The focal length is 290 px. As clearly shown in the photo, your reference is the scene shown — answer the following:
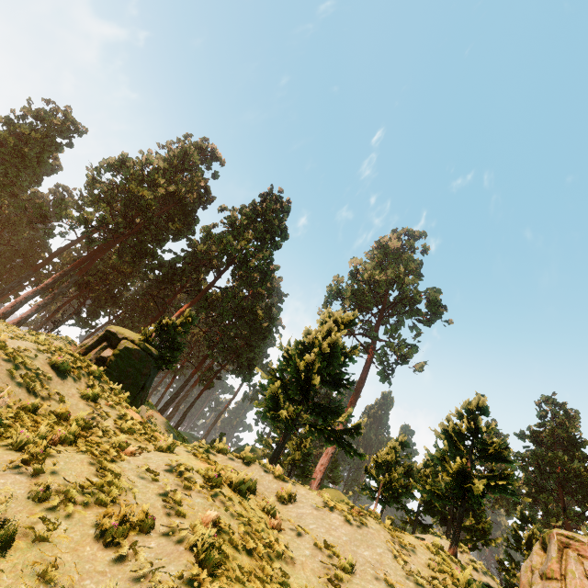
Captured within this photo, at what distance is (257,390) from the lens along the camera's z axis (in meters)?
73.8

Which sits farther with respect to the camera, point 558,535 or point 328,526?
point 558,535

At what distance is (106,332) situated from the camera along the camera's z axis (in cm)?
1620

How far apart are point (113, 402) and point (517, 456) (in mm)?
46512

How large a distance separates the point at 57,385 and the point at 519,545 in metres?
28.6

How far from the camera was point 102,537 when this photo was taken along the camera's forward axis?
461cm

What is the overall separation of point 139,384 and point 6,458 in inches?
447

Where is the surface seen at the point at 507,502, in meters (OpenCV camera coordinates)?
(39.44, 38.42, 54.28)

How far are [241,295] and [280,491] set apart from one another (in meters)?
36.5

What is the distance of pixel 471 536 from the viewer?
871 inches

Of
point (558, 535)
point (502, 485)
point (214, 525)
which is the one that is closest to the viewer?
point (214, 525)

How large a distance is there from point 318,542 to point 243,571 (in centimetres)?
276

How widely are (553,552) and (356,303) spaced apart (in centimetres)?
4208

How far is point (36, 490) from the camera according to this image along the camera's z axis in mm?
4824

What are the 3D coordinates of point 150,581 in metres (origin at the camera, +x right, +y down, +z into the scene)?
(-1.94, 3.88, 3.97)

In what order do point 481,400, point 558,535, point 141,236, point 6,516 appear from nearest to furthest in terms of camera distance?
1. point 6,516
2. point 481,400
3. point 558,535
4. point 141,236

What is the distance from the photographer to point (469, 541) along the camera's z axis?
843 inches

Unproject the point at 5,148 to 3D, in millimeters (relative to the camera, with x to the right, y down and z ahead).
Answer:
(-42035, -21252, 42906)

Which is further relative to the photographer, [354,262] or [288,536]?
[354,262]

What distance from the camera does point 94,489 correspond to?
5523 mm

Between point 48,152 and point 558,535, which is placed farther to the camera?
point 48,152

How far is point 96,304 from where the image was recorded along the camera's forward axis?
4634cm

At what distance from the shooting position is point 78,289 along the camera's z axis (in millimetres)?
44281
